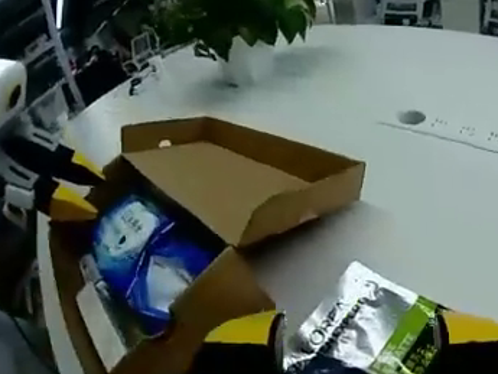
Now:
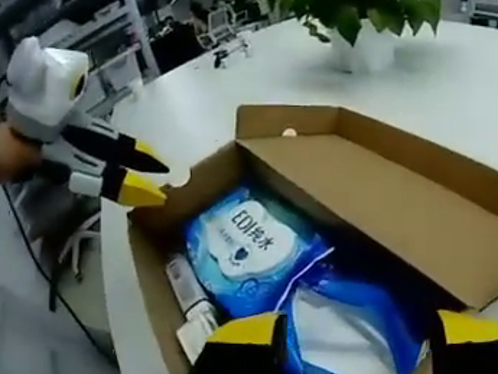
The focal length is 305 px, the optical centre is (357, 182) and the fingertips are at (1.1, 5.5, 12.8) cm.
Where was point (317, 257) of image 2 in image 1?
[162, 230]
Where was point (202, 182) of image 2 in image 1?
[101, 191]
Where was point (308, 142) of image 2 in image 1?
[176, 149]
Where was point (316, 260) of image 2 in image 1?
[162, 233]
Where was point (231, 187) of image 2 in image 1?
[124, 193]
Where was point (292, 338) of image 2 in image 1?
[140, 289]
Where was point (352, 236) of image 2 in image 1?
[178, 209]
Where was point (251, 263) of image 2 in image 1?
[127, 245]
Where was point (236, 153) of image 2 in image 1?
[122, 165]
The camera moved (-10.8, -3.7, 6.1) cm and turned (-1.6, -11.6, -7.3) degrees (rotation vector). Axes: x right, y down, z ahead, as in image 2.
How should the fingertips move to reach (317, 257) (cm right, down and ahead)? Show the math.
Same point in image 1: (162, 230)
Lens distortion: too large to triangulate
Depth ≈ 22.0 cm
Right of the camera = (x - centre x) · depth / focal length = (317 - 357) · 22.0 / 305 = -2.9 cm
Down from the camera = (y - centre y) · depth / focal length = (257 - 182) · 22.0 / 305 = 5.4 cm
Offset = (right, down, depth) - fingertips = (-2.9, 5.4, 22.0) - (1.1, 5.5, 12.8) = (-4.0, -0.1, 9.2) cm
Would closing now pinch that exact spot? no
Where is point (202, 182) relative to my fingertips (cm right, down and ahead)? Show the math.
Same point in image 1: (101, 191)
Lens distortion: too large to triangulate
Depth ≈ 30.5 cm
Right of the camera ≈ -17.1 cm
Down from the camera ≈ 0.0 cm
Offset = (right, down, depth) - fingertips = (-17.1, 0.0, 30.5) - (1.1, 5.5, 12.8) = (-18.2, -5.5, 17.7) cm
Would closing now pinch that exact spot? no
